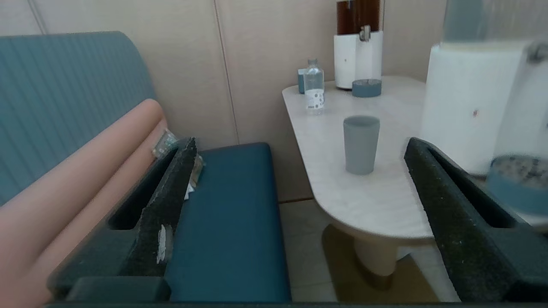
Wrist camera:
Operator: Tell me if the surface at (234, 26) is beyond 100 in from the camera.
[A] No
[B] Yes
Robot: A
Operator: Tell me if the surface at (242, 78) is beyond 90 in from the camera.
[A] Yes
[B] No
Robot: B
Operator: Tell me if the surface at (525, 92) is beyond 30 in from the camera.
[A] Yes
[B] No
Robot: B
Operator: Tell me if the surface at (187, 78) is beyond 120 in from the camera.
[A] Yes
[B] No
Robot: B
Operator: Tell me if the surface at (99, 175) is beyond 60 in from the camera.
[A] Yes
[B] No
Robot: B
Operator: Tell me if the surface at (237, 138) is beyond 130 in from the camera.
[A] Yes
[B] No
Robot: B
